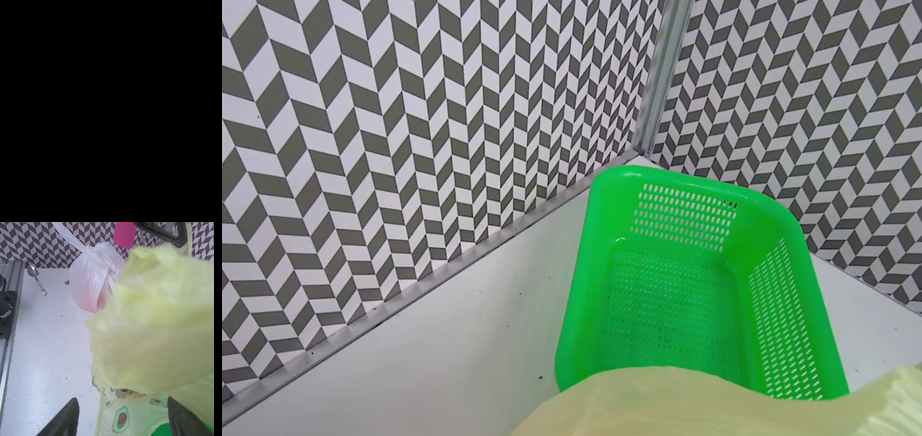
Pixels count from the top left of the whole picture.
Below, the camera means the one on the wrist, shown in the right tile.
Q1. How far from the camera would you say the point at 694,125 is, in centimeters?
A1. 78.1cm

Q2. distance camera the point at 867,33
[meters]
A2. 0.600m

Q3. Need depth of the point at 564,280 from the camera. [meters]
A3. 0.566m

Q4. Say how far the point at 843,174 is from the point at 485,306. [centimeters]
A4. 53.8cm

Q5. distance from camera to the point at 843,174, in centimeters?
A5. 66.9cm

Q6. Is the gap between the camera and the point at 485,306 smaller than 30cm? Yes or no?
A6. no

